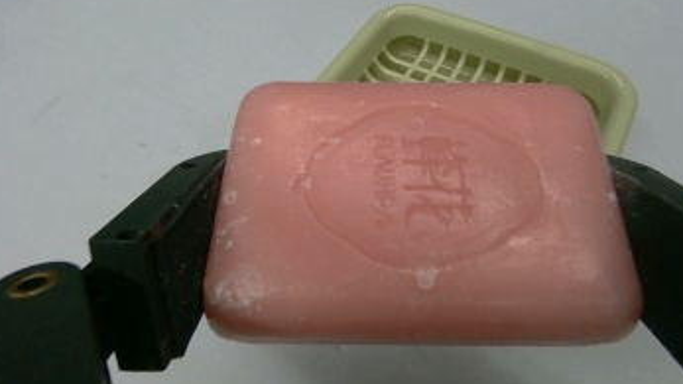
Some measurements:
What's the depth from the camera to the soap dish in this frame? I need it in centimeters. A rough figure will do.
Roughly 22 cm
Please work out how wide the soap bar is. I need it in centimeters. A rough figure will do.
Roughly 5 cm
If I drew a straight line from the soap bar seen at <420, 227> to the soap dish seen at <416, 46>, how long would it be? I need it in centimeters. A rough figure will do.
Roughly 16 cm
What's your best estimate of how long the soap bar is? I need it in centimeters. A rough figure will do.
Roughly 7 cm
